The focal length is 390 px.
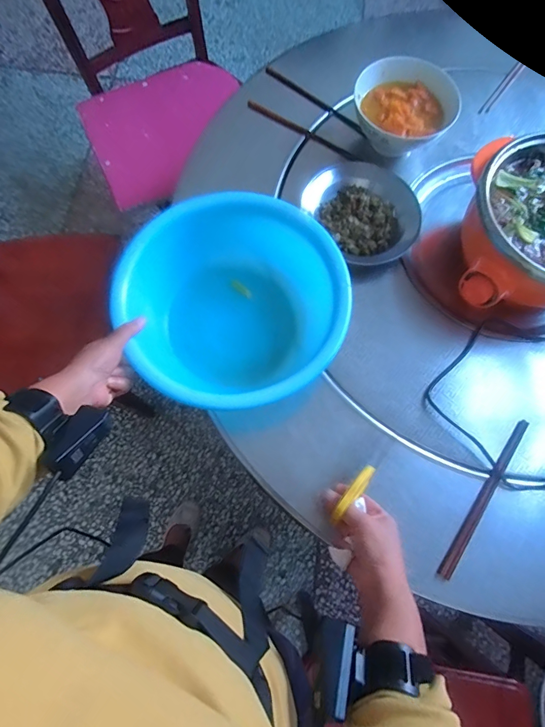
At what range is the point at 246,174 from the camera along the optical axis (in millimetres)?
689

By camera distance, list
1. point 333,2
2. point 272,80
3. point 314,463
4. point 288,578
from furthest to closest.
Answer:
1. point 333,2
2. point 288,578
3. point 272,80
4. point 314,463

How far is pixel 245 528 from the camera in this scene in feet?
3.916

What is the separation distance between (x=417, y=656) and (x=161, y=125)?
121.3 centimetres

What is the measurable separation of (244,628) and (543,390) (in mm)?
1391

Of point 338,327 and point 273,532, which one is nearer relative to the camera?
point 338,327

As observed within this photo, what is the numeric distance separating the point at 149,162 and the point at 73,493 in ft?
3.240

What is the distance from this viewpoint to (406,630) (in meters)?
0.355

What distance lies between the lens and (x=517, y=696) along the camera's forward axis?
0.745 m

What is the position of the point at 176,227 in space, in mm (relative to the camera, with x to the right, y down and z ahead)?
(-134, -189, 546)

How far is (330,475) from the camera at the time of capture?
54.9 centimetres

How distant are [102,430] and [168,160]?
89.1 centimetres

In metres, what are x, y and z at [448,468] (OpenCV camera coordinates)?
(0.243, 0.145, 0.541)

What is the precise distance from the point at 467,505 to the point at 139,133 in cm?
113.5

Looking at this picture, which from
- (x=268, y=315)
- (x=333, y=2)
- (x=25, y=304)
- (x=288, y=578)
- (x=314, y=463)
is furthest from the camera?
(x=333, y=2)

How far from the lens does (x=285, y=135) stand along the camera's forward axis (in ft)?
2.340

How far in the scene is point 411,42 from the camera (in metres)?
0.785

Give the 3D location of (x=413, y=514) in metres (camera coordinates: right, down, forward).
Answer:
(0.192, 0.205, 0.533)

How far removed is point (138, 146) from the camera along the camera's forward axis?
3.402ft

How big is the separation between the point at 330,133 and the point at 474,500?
65.9 centimetres

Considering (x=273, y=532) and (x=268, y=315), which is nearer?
(x=268, y=315)

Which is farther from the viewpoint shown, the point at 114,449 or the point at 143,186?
the point at 114,449

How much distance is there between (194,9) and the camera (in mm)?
1096
